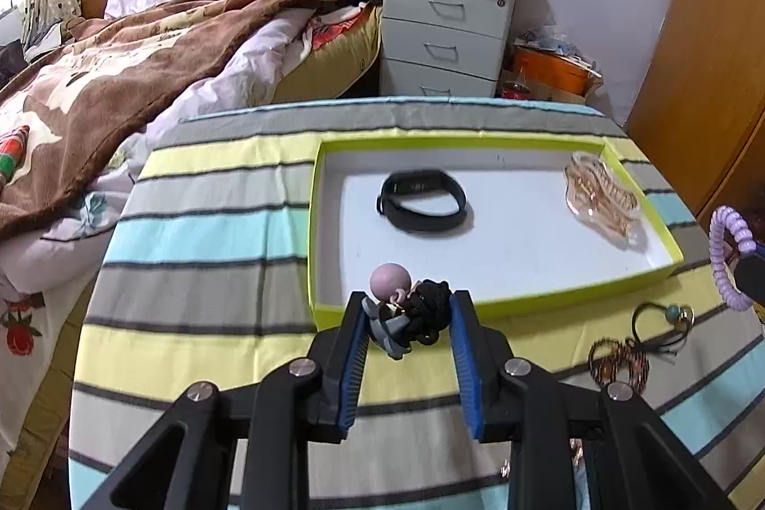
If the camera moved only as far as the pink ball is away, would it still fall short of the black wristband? yes
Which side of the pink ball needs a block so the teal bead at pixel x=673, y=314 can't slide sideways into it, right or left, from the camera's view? right
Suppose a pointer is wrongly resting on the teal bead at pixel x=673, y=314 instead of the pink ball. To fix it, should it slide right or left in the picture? left
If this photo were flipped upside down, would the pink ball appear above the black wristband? yes
